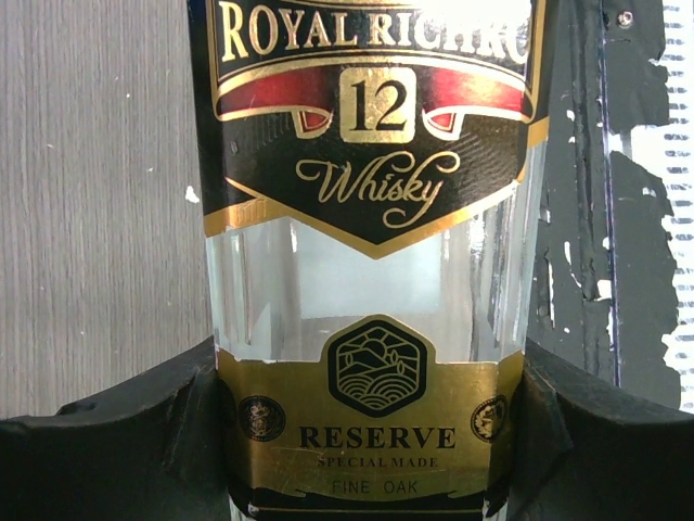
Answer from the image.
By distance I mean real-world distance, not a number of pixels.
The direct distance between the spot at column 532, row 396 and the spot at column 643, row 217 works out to two hundred sixty-three millimetres.
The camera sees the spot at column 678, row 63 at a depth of two hundred ninety-five millimetres.
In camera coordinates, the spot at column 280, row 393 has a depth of eighty-eight millimetres.
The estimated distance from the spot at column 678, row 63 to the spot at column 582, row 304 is one hundred seventy-four millimetres.
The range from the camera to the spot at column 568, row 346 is two hundred eighty-four millimetres.
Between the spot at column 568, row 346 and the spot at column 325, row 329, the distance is two hundred forty-nine millimetres.
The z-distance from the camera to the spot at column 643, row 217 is two hundred eighty-nine millimetres.
